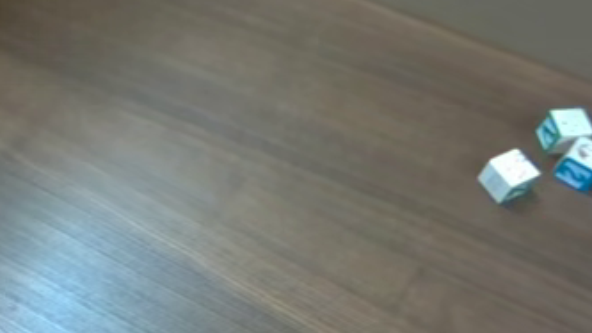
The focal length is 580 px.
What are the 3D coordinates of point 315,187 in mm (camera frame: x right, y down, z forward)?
(16, 19, 528)

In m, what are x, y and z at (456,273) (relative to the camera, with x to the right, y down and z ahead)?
(0.129, 0.088, 0.495)

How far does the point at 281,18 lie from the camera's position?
65.3 centimetres

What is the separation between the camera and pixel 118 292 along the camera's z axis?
44.5cm

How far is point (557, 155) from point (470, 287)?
0.575ft

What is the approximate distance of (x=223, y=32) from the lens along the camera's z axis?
2.068 ft

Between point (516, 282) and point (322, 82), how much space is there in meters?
0.258

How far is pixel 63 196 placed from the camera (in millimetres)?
489

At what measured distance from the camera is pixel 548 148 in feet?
1.888

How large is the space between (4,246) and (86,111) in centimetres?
15.8

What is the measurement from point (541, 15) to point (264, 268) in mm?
379

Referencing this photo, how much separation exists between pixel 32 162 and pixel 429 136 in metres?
0.375

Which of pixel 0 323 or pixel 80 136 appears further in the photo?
pixel 80 136

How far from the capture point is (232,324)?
443mm

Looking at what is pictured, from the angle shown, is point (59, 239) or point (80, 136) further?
point (80, 136)

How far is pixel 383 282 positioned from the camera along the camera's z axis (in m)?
0.482

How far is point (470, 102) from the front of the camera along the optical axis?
610 mm

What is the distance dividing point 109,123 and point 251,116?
138mm

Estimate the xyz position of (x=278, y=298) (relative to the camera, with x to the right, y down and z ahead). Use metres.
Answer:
(-0.015, 0.105, 0.461)

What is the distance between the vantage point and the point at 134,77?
0.578 meters

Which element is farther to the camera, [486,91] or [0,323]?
[486,91]

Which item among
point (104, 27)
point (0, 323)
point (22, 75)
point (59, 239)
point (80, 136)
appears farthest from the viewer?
point (104, 27)

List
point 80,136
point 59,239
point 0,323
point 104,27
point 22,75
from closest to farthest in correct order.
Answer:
point 0,323
point 59,239
point 80,136
point 22,75
point 104,27
